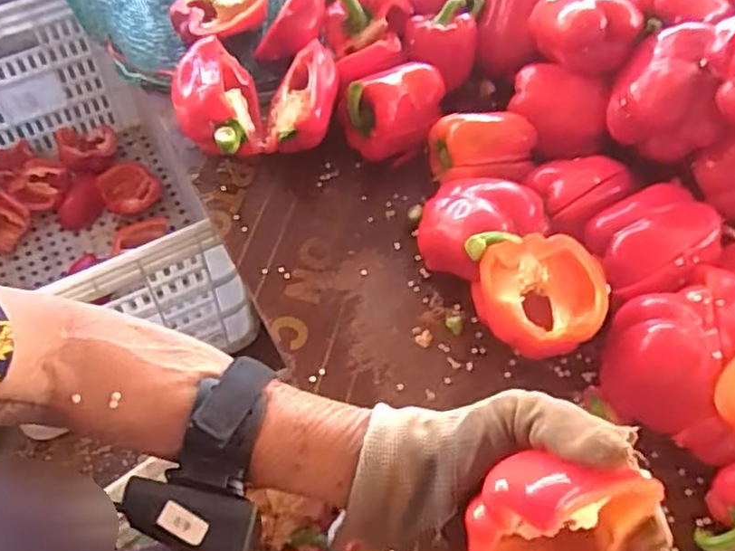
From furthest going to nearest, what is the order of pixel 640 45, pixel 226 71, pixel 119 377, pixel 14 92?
pixel 14 92 → pixel 226 71 → pixel 640 45 → pixel 119 377

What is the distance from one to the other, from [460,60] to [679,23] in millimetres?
185

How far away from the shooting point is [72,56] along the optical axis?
0.966 m

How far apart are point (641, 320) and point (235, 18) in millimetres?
481

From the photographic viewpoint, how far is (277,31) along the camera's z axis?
0.641 metres

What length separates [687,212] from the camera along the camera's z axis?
0.535 m

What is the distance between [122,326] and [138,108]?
0.833m

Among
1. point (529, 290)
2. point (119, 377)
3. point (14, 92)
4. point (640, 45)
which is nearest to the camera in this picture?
point (119, 377)

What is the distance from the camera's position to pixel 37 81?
0.971 m

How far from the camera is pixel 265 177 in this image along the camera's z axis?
62.1 cm

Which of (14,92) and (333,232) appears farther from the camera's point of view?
(14,92)

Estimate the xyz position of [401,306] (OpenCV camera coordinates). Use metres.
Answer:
(0.027, 0.025, 0.565)

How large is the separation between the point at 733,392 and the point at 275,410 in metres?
0.274

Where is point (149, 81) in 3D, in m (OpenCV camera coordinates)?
(-0.226, -0.201, 0.658)

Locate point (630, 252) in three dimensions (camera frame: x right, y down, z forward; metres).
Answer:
(0.195, -0.018, 0.520)

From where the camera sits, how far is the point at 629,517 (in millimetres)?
311

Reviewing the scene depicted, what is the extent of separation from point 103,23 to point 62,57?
306 mm

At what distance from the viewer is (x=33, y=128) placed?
101.6 centimetres

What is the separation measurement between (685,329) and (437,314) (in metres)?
0.181

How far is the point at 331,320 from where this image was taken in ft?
1.809

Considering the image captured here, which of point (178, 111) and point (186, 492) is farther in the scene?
point (178, 111)

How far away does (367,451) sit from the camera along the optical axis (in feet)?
1.127

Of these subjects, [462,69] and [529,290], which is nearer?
[529,290]
